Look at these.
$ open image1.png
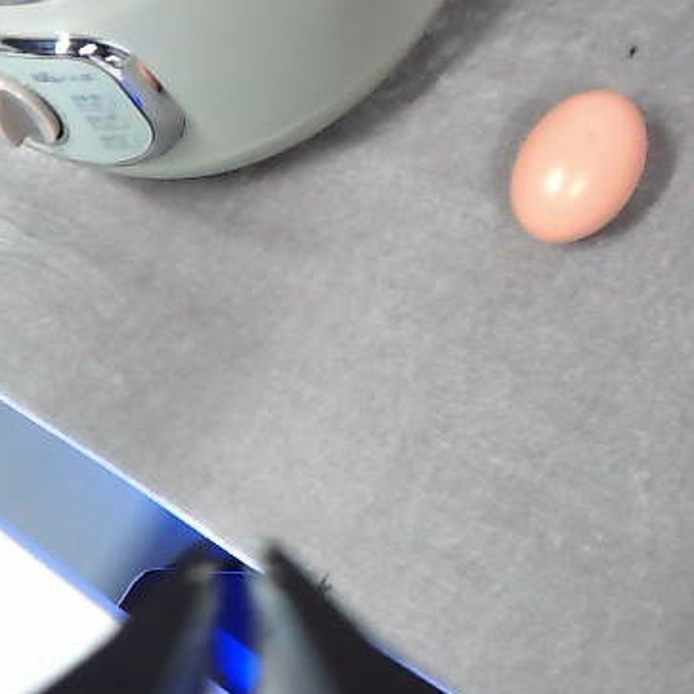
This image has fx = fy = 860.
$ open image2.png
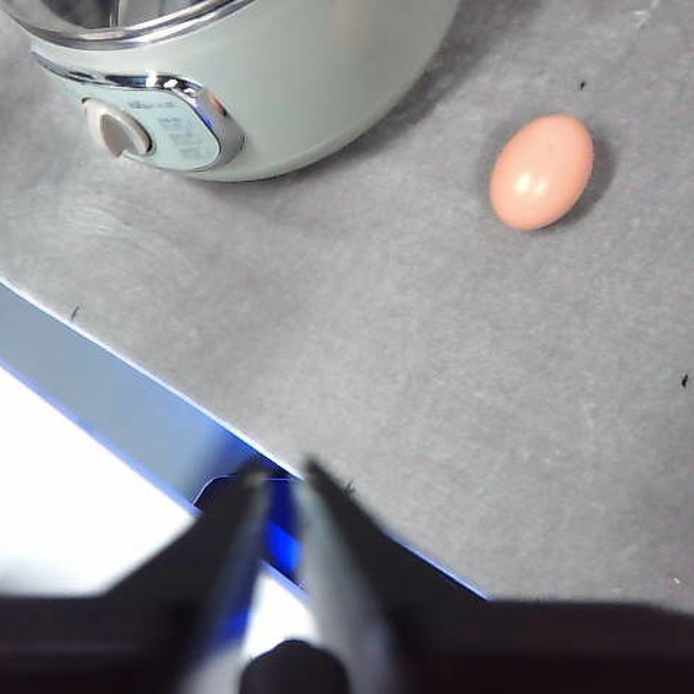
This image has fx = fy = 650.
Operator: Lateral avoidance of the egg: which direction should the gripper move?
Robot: left
